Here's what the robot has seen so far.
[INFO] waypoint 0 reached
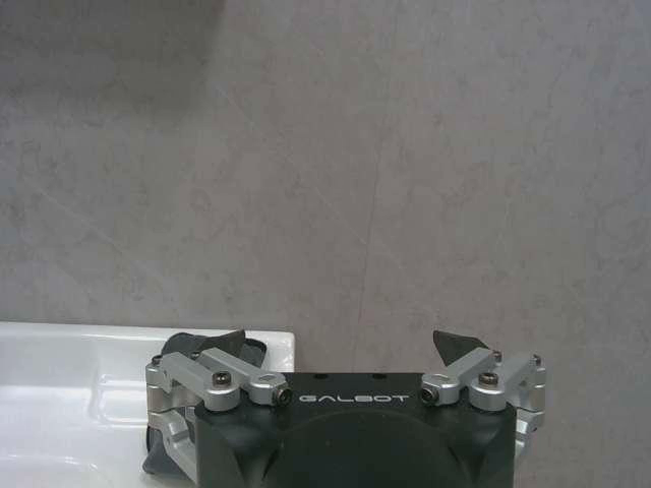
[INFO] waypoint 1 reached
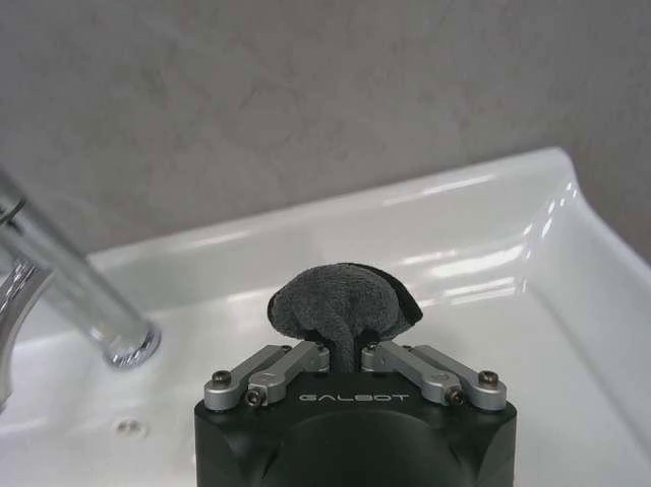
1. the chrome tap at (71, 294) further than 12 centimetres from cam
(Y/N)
Y
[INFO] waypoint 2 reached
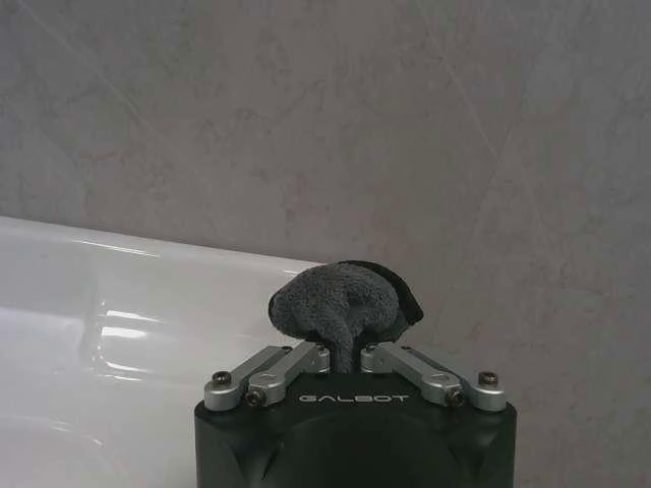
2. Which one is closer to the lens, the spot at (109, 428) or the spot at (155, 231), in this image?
the spot at (109, 428)
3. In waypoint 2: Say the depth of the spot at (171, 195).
roughly 31.0 centimetres
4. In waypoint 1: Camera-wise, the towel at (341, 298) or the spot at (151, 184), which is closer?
the towel at (341, 298)
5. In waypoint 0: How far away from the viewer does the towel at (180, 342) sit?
roughly 42.5 centimetres
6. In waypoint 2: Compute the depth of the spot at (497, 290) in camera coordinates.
roughly 37.4 centimetres
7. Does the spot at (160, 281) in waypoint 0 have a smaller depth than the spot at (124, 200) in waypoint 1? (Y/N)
N
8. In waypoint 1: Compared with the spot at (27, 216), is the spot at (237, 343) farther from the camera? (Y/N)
Y
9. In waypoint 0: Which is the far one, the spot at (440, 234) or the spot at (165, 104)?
the spot at (440, 234)
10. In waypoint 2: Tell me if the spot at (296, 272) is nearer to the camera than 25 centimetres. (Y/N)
N
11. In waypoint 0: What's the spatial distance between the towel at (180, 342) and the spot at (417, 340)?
roughly 28.9 centimetres
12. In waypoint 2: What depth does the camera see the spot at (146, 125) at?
roughly 28.7 centimetres
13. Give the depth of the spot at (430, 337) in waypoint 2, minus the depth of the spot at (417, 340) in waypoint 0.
-12.0 centimetres
